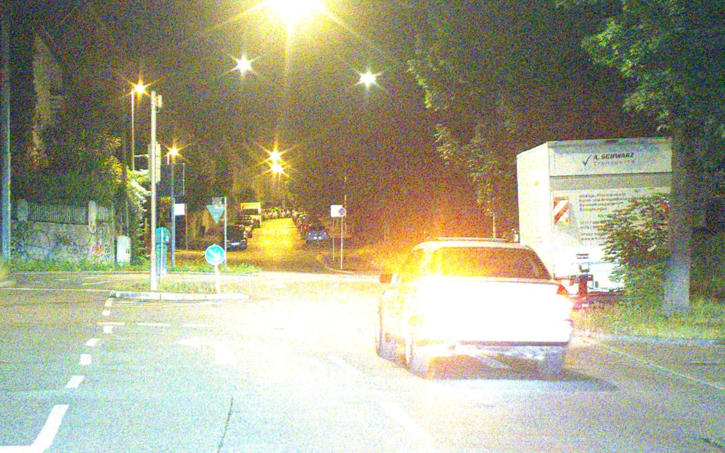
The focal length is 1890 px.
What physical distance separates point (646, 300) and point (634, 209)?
92.9 inches

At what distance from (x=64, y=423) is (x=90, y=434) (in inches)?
29.8

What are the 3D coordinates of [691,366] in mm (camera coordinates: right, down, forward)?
(3792, 1603, 21885)

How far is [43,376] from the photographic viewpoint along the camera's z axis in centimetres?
1911

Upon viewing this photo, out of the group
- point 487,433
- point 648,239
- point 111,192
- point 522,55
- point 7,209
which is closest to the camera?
point 487,433

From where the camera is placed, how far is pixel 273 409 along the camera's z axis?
16.1 meters

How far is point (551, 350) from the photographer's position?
1899cm

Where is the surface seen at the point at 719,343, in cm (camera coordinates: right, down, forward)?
(462, 151, 2461)

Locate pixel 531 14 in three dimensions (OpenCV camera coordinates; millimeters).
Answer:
(3761, -4695, 42276)

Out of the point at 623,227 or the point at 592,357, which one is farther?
the point at 623,227

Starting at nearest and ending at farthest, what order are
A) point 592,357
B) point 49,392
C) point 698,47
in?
point 49,392
point 592,357
point 698,47

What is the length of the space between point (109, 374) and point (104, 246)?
53.9 metres

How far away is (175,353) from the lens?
2257 centimetres

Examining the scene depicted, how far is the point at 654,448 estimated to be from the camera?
1370 cm

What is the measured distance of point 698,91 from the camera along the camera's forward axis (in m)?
28.8

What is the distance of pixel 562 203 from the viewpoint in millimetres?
32203

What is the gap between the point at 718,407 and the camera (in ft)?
55.7

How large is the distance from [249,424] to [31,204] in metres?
55.8

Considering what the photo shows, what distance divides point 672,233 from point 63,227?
4388 cm

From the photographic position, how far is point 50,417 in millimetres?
15021

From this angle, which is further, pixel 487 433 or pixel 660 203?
pixel 660 203

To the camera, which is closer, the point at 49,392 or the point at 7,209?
the point at 49,392

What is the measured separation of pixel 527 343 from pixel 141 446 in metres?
6.46
